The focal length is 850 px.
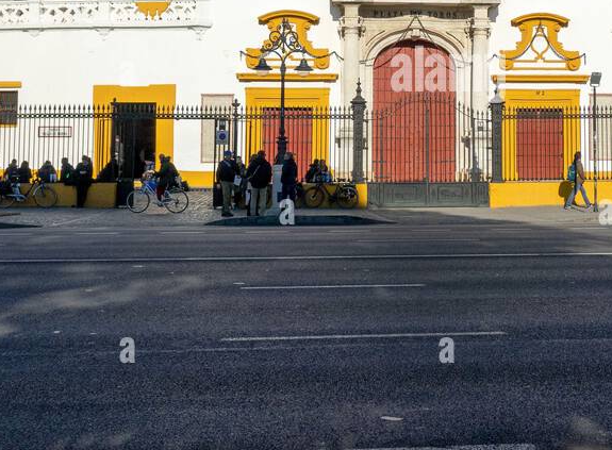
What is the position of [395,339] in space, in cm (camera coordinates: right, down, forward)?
(77, 96, 731)

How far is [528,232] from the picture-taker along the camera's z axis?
55.7 ft

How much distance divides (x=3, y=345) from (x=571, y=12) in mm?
26005

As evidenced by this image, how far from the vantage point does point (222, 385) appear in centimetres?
615

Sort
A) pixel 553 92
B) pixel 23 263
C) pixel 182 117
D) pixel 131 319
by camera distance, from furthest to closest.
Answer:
pixel 553 92 > pixel 182 117 > pixel 23 263 > pixel 131 319

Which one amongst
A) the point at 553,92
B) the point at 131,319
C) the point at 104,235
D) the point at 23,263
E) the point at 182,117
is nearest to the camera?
the point at 131,319

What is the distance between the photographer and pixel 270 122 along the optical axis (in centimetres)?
2895

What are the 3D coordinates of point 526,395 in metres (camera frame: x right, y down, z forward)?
(1.45, 1.12, 5.59)

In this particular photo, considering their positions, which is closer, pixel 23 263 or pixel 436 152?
pixel 23 263

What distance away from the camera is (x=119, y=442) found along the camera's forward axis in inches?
200

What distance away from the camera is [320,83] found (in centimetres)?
2966

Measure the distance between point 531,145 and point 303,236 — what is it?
14.1 meters

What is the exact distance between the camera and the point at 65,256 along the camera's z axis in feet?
44.8

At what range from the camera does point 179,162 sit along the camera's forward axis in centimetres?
3015

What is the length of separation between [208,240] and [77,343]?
8.61 m

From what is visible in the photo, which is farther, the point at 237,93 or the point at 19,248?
the point at 237,93

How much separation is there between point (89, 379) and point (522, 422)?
310 cm

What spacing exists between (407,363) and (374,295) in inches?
116

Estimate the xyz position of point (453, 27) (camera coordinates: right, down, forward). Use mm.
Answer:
(5124, -6908, 28913)

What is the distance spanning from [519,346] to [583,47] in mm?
24635

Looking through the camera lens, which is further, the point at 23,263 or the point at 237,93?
the point at 237,93

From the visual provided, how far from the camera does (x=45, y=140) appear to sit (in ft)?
98.9

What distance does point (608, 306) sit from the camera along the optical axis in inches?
330
